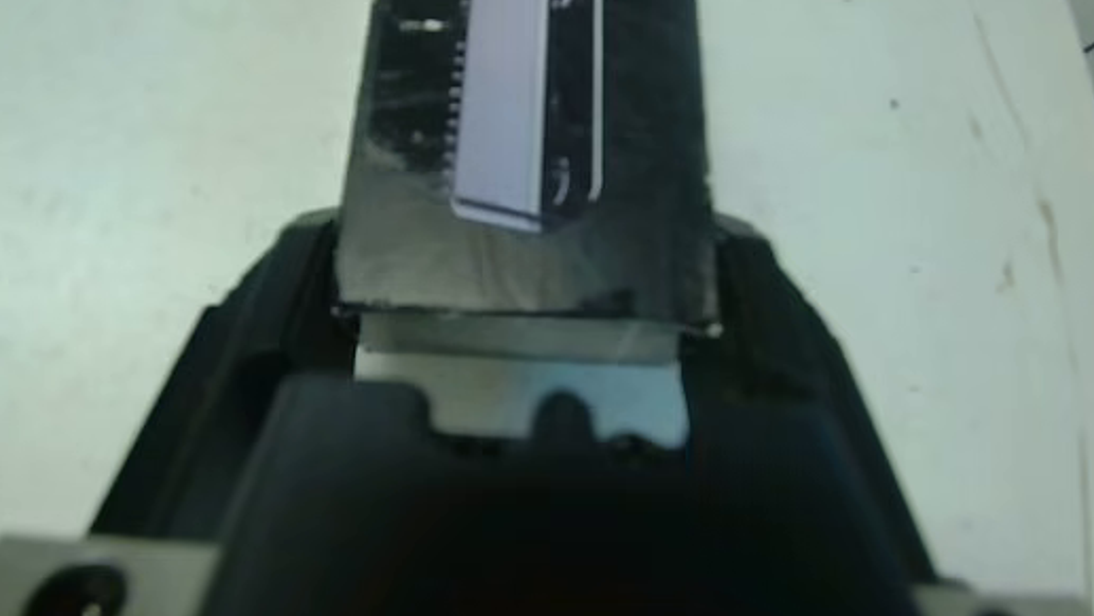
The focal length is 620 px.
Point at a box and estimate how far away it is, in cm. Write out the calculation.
Position in the image: (523, 214)
Edge pixels: (366, 58), (698, 76)
Span in the image = √((698 − 366)² + (76 − 58)²) = 332 px
Real span ≈ 5.2 cm
Depth = focal length × real span / span in the image = 620 × 5.2 / 332 = 9.7 cm
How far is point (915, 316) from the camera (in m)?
0.17
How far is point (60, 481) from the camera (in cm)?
10.9
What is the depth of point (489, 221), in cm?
9.0
